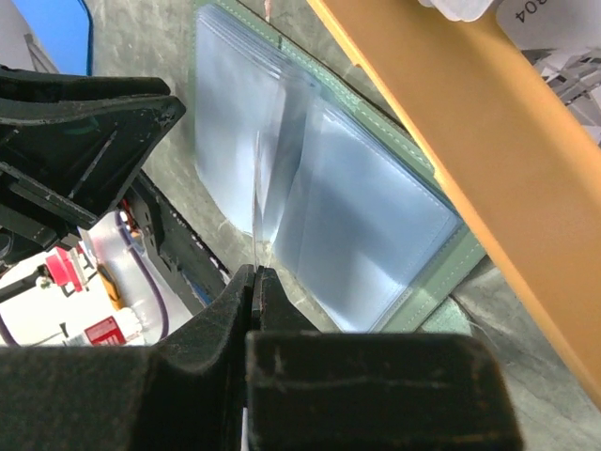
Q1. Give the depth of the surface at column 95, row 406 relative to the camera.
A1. approximately 2.9 cm

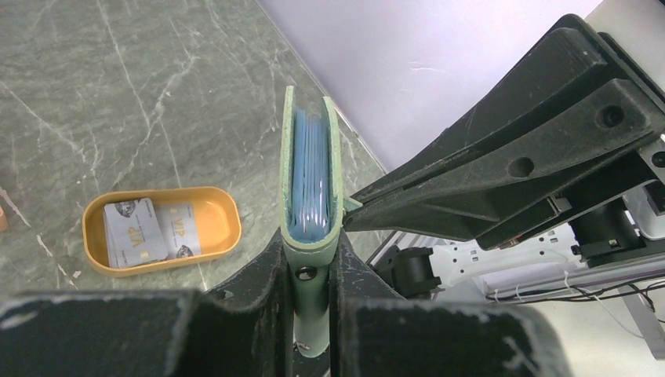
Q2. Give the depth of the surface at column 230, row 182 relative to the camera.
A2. approximately 57.0 cm

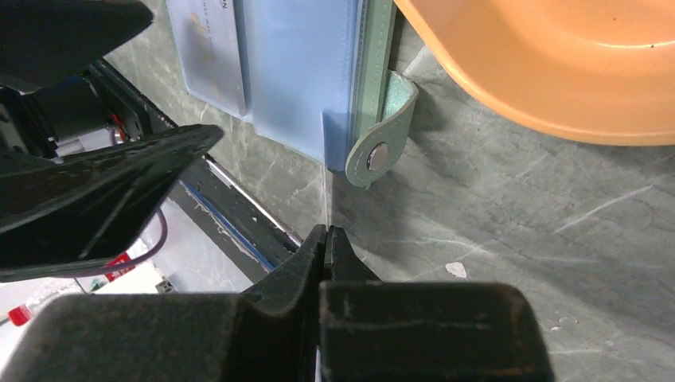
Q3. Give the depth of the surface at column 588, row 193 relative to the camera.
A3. approximately 10.6 cm

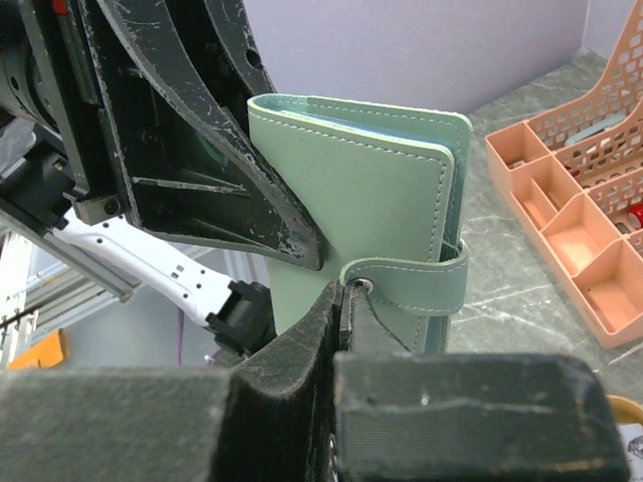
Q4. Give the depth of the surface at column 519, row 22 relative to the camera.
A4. approximately 74.0 cm

